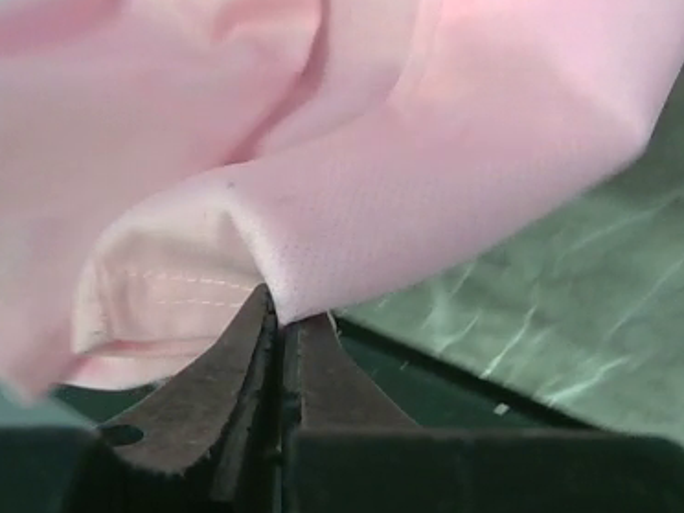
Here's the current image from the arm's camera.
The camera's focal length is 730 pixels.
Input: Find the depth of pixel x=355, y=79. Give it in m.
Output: 0.23m.
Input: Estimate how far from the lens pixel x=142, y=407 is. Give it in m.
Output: 0.09m.
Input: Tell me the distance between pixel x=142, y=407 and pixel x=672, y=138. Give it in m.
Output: 0.16m.
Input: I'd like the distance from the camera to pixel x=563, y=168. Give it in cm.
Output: 17cm.
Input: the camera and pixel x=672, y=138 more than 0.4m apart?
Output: Nope.
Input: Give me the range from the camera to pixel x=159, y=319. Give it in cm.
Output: 18cm.
